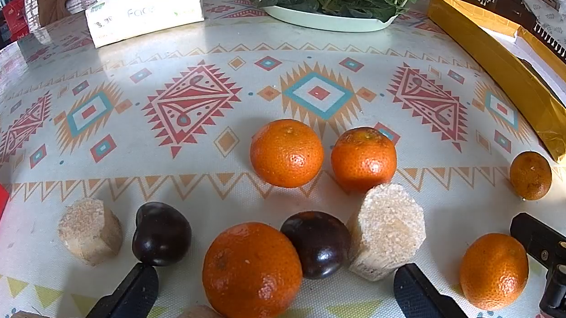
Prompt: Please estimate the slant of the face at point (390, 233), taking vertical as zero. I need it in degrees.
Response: 76°

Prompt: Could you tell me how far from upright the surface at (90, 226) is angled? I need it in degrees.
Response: 85°

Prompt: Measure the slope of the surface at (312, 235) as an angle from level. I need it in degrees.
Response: 8°

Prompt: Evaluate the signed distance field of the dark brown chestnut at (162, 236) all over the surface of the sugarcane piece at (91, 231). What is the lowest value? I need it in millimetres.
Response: 18 millimetres

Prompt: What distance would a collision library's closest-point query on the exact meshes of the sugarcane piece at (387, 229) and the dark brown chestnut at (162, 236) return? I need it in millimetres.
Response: 64 millimetres

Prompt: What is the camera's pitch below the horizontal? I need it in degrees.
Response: 49°

